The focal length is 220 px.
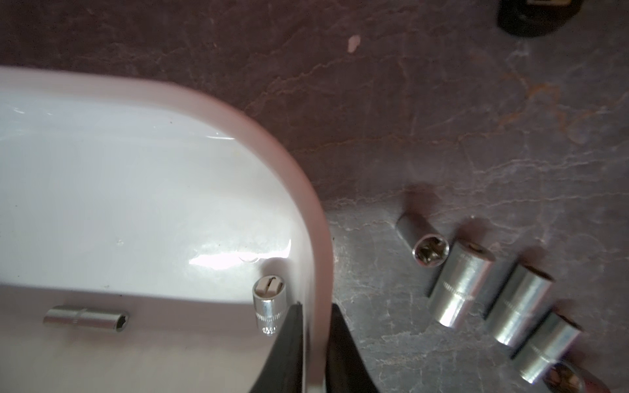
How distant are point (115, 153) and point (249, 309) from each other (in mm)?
114

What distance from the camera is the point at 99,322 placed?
0.140m

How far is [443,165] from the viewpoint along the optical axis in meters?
0.122

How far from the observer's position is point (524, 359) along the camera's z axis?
154mm

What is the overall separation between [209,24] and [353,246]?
13.3 centimetres

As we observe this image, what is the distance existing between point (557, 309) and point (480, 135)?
0.435ft

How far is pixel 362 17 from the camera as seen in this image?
102 mm

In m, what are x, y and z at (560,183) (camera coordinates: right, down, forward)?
(0.140, -0.005, 0.123)

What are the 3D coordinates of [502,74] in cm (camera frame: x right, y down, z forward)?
(9.4, -5.5, 10.8)

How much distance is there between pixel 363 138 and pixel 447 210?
0.065 meters

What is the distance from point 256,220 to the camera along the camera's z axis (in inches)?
5.01

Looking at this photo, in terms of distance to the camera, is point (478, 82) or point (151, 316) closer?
point (478, 82)

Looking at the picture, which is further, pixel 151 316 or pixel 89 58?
pixel 151 316

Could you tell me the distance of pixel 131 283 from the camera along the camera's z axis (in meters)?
0.139

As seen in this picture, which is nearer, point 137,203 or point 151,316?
point 137,203

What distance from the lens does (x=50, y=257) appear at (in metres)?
0.134

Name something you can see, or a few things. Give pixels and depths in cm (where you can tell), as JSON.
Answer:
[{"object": "storage box wall", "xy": [272, 143]}, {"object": "short socket", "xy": [269, 307], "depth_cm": 12.5}, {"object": "long socket", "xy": [87, 318], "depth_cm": 14.0}]

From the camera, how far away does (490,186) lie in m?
0.125
